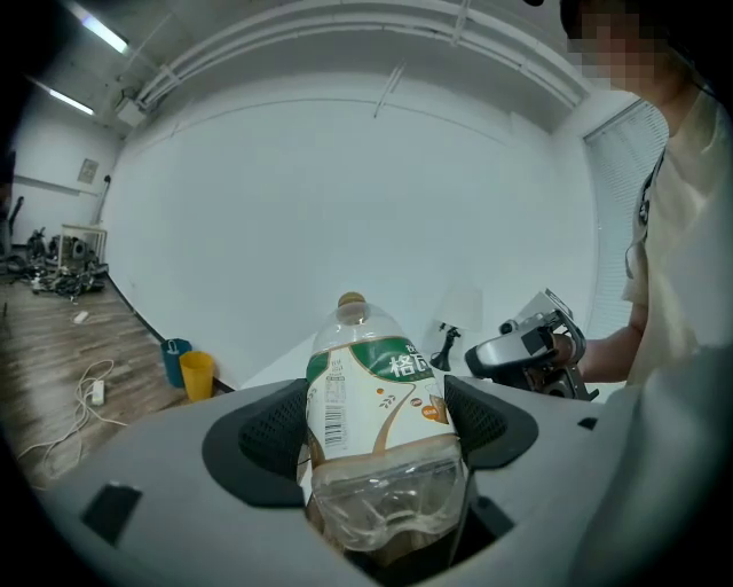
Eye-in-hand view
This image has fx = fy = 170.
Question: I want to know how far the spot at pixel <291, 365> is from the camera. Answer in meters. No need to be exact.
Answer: ~0.90 m

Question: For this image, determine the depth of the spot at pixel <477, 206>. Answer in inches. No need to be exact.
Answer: ~32 in

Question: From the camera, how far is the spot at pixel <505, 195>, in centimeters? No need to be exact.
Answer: ~79 cm

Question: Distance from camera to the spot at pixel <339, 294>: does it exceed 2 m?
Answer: no

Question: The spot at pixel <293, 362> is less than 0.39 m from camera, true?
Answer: no

